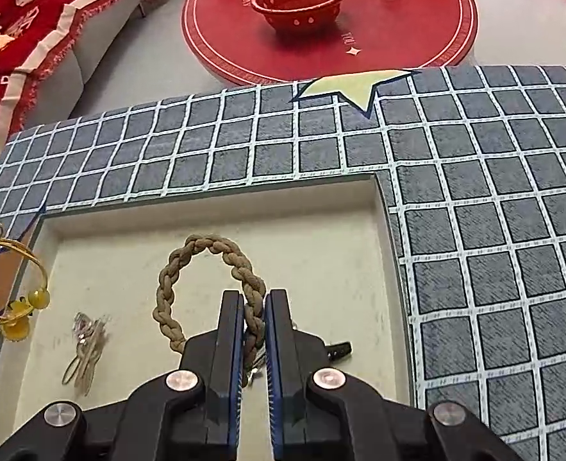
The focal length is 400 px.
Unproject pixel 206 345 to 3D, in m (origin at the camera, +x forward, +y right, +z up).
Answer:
(0.096, -0.019, -0.029)

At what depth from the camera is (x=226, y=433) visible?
67mm

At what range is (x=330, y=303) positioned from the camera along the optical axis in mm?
254

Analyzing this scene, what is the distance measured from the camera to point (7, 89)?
903 millimetres

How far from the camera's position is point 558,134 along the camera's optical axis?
0.291m

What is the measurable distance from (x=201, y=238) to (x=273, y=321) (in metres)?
0.053

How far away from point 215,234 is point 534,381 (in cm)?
25.2

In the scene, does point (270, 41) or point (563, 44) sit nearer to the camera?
point (270, 41)

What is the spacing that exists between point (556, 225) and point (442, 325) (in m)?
0.125

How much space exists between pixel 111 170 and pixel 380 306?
29.2 cm

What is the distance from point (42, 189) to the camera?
1.266 feet

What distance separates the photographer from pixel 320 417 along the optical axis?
73mm

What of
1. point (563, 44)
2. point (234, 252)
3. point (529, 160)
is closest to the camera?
point (234, 252)

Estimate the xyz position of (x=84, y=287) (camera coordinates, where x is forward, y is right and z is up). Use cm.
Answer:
(29.5, -16.3, -5.0)

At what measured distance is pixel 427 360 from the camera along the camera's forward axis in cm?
22.3

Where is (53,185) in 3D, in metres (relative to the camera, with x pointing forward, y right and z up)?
(0.385, -0.255, 0.048)

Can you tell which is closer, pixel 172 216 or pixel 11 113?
pixel 172 216

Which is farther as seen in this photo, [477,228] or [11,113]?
[11,113]

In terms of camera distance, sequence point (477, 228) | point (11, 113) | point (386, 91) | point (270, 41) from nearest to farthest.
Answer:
point (477, 228) < point (386, 91) < point (270, 41) < point (11, 113)

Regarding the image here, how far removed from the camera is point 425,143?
31.6 cm

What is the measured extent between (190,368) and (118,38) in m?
2.214

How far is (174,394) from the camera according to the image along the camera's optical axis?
0.072 m

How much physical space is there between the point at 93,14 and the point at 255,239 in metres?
1.521
